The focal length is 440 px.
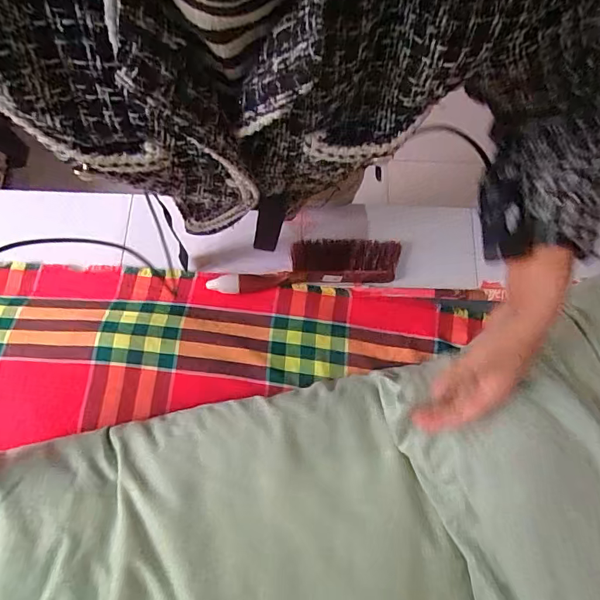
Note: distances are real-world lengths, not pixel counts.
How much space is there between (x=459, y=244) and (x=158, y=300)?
52.0 centimetres

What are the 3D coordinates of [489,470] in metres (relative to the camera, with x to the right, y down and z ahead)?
(0.188, 0.169, 0.438)

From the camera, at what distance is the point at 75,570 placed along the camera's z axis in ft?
1.530

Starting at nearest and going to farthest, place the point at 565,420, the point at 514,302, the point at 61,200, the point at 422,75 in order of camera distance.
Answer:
the point at 422,75 < the point at 514,302 < the point at 565,420 < the point at 61,200

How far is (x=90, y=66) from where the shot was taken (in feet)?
0.710

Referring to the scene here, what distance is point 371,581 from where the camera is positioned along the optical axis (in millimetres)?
444

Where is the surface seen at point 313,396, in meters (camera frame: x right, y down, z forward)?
(0.016, 0.119, 0.546)

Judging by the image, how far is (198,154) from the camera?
0.912 feet

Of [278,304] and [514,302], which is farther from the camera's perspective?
[278,304]

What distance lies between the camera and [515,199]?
38.4 centimetres

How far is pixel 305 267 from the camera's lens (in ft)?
2.358

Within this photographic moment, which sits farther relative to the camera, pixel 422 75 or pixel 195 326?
pixel 195 326

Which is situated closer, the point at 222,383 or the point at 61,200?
the point at 222,383

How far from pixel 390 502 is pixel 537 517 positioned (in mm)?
140

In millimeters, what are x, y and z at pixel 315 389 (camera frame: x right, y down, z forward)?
(19, 112, 551)

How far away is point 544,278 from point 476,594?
33.8 centimetres

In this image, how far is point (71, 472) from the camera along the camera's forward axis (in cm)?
51.4

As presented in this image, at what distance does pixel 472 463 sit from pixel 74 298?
0.616 m

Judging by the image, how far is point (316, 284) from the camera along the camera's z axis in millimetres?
715

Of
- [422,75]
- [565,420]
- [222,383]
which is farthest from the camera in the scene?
[222,383]

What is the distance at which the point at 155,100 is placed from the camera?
21.8 cm

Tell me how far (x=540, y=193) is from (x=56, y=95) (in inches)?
13.97

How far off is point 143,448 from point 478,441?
0.376 m
